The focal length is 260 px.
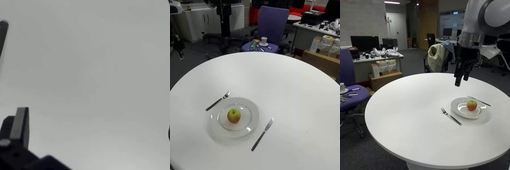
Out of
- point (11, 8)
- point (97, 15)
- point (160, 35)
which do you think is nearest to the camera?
point (11, 8)

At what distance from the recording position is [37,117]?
20.34 inches

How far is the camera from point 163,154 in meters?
0.61

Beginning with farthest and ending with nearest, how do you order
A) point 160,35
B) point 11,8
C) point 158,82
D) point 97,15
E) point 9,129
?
point 158,82
point 160,35
point 97,15
point 11,8
point 9,129

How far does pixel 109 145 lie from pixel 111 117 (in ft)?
0.23

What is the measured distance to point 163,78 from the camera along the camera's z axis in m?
0.53

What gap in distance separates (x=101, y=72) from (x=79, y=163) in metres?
0.22

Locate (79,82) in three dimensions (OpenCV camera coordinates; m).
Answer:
(-0.012, -0.005, 0.503)

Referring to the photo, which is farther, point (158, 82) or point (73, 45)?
point (158, 82)

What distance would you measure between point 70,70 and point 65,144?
0.554 ft

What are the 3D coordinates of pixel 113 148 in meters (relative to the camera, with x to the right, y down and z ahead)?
(0.061, 0.138, 0.581)

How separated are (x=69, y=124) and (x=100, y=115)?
2.66 inches

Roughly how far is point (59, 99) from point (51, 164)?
41.9 cm

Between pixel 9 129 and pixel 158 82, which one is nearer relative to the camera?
pixel 9 129

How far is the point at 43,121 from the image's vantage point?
1.717ft

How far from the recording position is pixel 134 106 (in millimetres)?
546

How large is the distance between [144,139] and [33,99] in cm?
25.9

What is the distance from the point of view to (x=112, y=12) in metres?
0.46

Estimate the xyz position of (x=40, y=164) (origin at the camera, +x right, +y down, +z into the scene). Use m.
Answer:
(-0.016, 0.029, 0.093)

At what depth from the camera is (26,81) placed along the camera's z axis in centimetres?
48.2

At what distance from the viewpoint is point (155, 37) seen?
0.49m

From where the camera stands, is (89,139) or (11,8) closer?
(11,8)

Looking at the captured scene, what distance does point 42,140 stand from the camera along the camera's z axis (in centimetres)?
54.3
